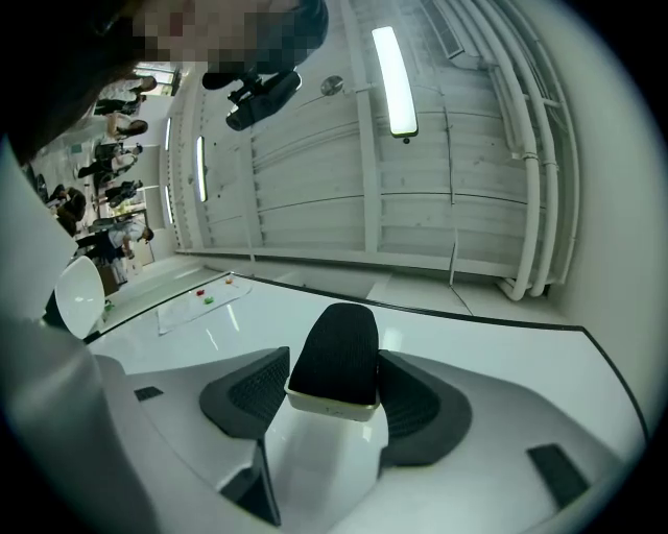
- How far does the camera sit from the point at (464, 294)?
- Roughly 3.1 ft.
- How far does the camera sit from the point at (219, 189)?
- Roughly 7.8 ft.
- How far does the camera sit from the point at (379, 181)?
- Roughly 4.0 ft.
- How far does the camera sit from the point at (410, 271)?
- Roughly 4.6 ft.
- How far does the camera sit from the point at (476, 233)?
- Roughly 3.4 ft.
